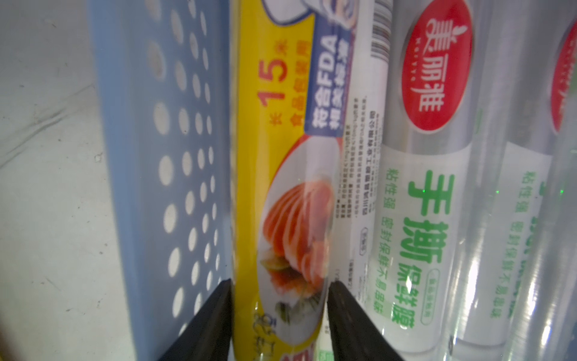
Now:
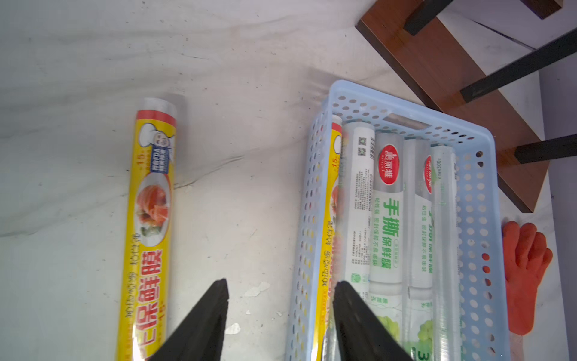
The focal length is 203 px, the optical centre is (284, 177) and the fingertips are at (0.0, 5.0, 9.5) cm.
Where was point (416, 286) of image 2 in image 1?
[471, 341]
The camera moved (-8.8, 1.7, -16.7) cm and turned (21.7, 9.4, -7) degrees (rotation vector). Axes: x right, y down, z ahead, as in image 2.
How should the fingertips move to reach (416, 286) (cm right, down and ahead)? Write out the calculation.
Same point in image 1: (471, 341)
Lens distortion: small
Without the rotation = (471, 341) rotated by (-21.7, -9.4, 7) degrees = (463, 518)
Shift in y = 518 - 286 = 232 px
Pixels from centre = 518 - 177 = 341 px
Depth = (focal length × move down - pixels from centre × move ahead) / shift = (203 × 1.7 - 341 × (-16.7)) / 232 = (345.1 - (-5694.7)) / 232 = 6039.8 / 232 = 26.0 cm
Right of the camera ≈ 17.0 cm
Down from the camera ≈ 13.1 cm
Offset = (right, down, depth) - fingertips = (17.0, 13.1, 26.0) - (0.0, 5.0, 9.5) = (17.0, 8.1, 16.5) cm
Would closing now pinch that exact spot? no
